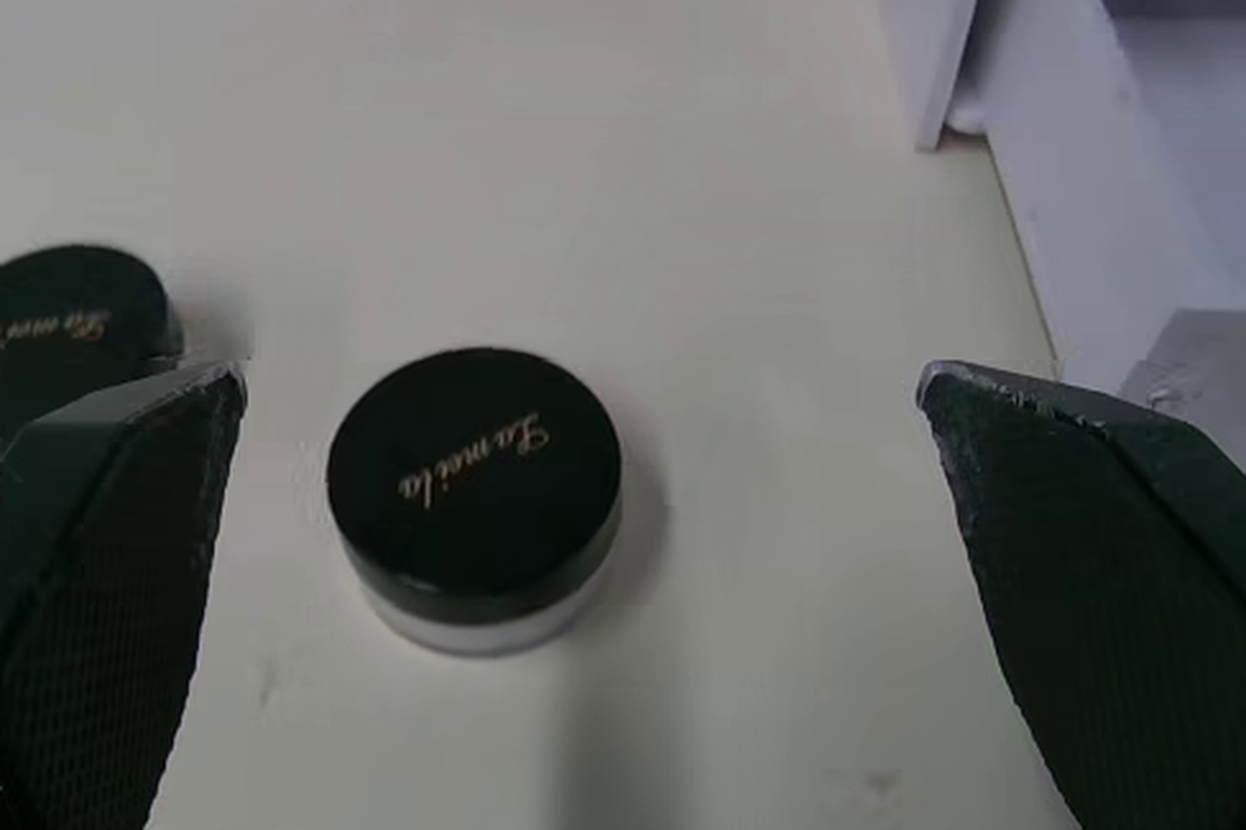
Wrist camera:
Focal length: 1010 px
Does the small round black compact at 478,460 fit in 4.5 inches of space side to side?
Yes.
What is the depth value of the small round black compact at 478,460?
6.9 inches.
